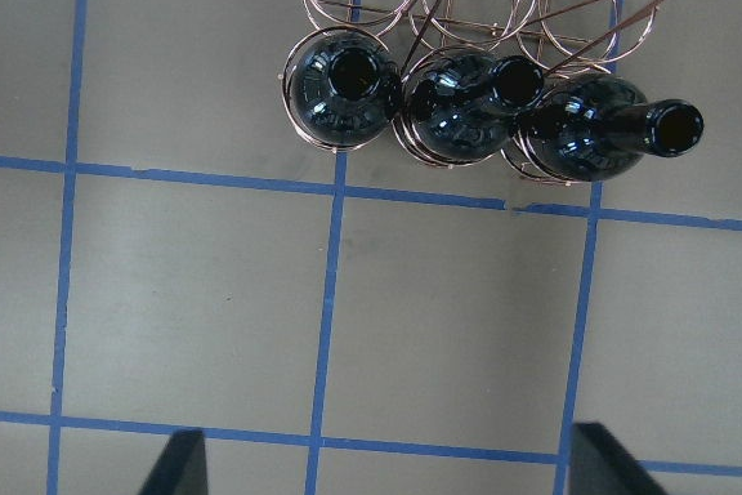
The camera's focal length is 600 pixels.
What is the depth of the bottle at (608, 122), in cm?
38.8
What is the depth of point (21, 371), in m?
0.555
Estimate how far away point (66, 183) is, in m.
0.542
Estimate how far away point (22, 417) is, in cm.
55.9
